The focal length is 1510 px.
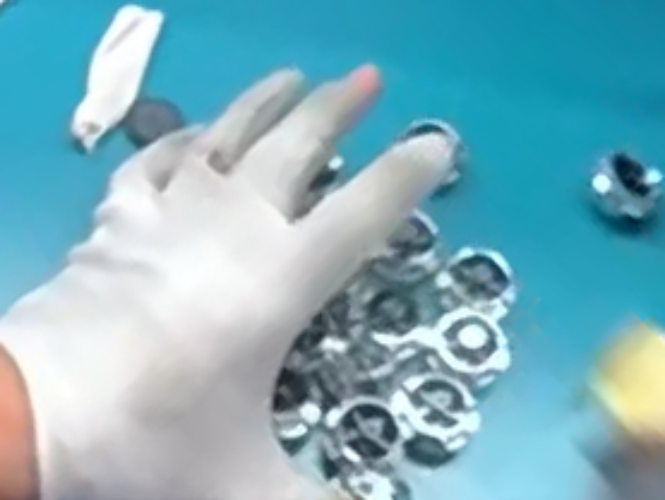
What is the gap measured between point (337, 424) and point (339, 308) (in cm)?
4.4

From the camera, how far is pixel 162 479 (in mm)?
437

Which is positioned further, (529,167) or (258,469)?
(529,167)

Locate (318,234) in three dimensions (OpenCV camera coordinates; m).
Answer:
(-0.004, -0.005, 0.462)

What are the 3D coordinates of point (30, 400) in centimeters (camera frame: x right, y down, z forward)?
(-8.5, 4.2, 42.6)

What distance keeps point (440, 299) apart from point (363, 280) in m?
0.026

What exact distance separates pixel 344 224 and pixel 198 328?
5.8 centimetres

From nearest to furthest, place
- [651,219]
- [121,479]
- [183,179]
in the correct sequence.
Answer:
1. [121,479]
2. [183,179]
3. [651,219]

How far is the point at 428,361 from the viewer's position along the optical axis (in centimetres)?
49.6

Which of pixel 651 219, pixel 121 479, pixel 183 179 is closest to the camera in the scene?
pixel 121 479

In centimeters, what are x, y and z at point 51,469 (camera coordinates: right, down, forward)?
(-7.8, 6.1, 42.1)

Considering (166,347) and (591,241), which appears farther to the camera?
(591,241)

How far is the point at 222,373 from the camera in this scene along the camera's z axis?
442mm

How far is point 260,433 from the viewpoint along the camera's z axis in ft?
1.467

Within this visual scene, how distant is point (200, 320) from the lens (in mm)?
442

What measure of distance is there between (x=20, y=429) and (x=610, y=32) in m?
0.293

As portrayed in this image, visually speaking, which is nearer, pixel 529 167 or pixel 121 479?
pixel 121 479

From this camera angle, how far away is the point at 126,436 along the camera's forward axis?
43.0cm

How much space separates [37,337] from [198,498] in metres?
0.069

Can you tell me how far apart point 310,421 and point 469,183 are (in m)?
0.121

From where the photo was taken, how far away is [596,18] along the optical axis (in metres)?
0.598

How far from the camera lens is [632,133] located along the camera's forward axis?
1.860ft

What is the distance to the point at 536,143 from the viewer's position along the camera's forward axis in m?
0.565
